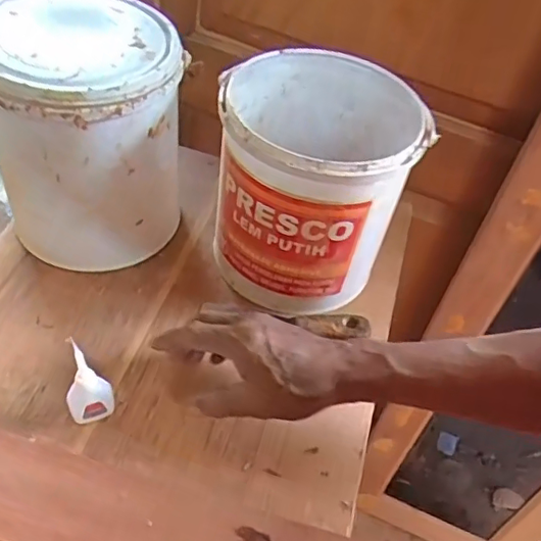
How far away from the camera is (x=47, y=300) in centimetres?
55.4

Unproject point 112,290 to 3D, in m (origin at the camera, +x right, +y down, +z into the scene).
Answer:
(-0.161, 0.021, 0.581)

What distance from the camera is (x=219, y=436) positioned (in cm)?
49.4

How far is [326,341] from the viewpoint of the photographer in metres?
0.45

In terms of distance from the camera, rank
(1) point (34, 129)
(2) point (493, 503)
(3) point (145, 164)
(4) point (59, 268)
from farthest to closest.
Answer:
(2) point (493, 503) → (4) point (59, 268) → (3) point (145, 164) → (1) point (34, 129)

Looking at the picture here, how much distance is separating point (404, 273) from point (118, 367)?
615mm

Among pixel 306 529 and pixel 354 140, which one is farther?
pixel 354 140

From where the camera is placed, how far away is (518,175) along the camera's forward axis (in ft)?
2.48

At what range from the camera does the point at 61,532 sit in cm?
38.5

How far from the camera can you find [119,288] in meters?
0.58

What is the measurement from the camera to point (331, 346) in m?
0.45

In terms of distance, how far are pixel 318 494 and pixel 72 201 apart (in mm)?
336

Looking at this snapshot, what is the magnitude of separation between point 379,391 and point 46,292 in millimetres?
337

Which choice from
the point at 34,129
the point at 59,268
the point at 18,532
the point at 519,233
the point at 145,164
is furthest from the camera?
the point at 519,233

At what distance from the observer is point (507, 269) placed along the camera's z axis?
2.656 ft

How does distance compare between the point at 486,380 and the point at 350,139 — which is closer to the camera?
the point at 486,380

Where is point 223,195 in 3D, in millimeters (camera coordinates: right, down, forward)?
(-44, -70, 535)

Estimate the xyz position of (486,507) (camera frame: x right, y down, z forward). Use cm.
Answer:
(53.8, 59.2, 141.7)

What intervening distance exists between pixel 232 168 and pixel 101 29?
0.549 ft

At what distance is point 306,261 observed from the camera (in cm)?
52.5

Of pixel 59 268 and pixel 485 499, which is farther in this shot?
pixel 485 499

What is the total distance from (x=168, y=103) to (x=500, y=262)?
0.53m

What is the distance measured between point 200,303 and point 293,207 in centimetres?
16.0
